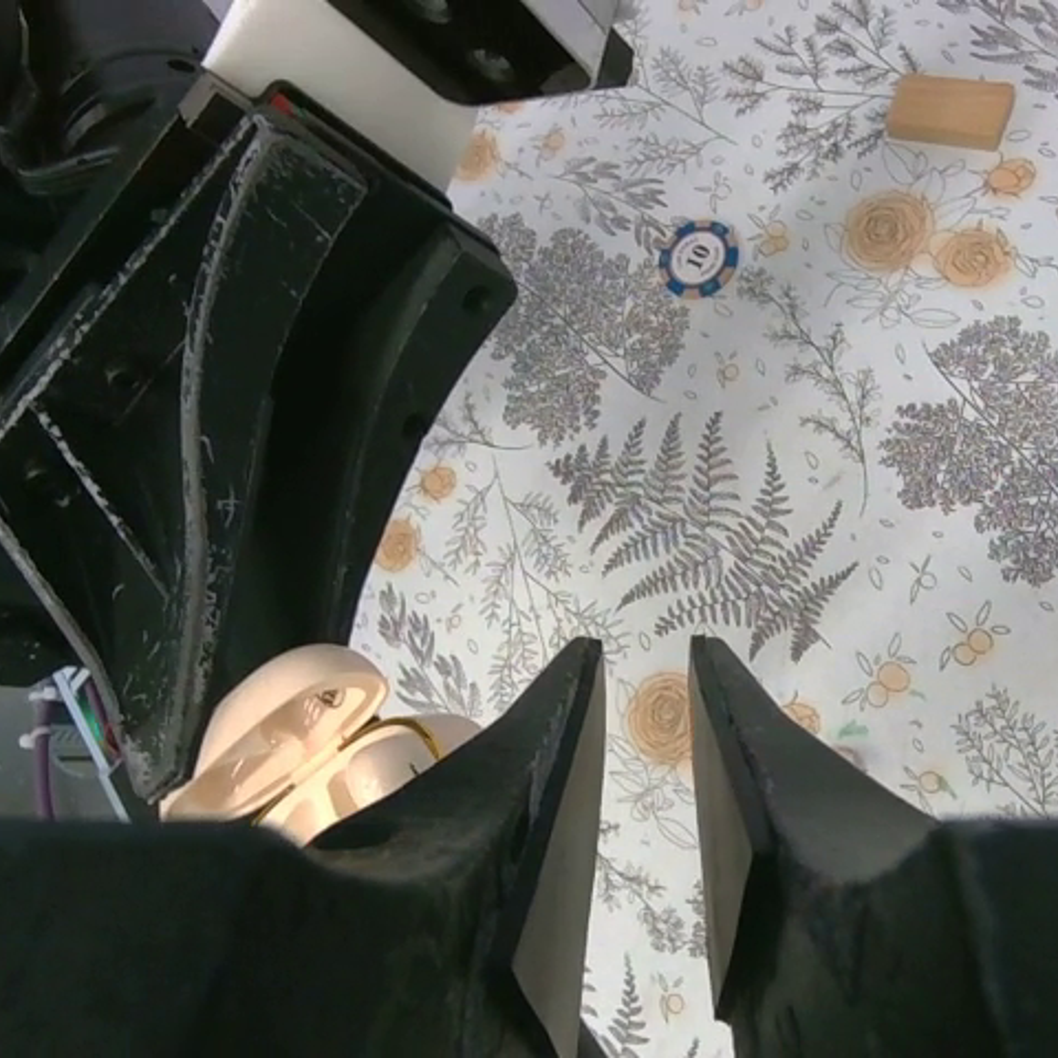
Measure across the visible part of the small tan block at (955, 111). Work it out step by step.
Real span ≈ 5.2 cm
Edges: (891, 103), (1009, 118)
Span in pixels = √((1009 − 891)² + (118 − 103)²) = 119 px
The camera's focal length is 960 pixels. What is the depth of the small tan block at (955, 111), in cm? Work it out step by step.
Depth = focal length × real span / span in pixels = 960 × 5.2 / 119 = 41.9 cm
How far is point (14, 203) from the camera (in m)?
0.235
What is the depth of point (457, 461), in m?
0.490
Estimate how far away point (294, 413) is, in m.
0.205
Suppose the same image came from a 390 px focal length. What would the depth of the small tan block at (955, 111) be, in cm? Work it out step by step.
Depth = focal length × real span / span in pixels = 390 × 5.2 / 119 = 17.0 cm
